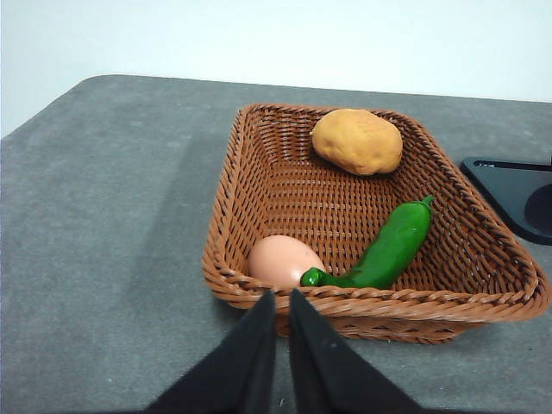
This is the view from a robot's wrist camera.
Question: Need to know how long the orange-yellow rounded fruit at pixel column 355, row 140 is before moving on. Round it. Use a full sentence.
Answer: In real life, the orange-yellow rounded fruit at pixel column 355, row 140 is about 9 cm long.

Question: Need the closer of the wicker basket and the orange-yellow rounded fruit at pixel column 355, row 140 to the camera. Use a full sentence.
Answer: In this photo, of the wicker basket and the orange-yellow rounded fruit at pixel column 355, row 140, the one closer to the camera is the wicker basket.

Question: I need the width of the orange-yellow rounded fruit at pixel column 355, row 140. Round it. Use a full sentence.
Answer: A gripper closing on the orange-yellow rounded fruit at pixel column 355, row 140 needs an opening of about 6 cm.

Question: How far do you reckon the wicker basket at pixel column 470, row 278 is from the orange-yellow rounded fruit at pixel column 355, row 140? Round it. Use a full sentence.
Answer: The actual distance between the wicker basket at pixel column 470, row 278 and the orange-yellow rounded fruit at pixel column 355, row 140 is close to 17 cm.

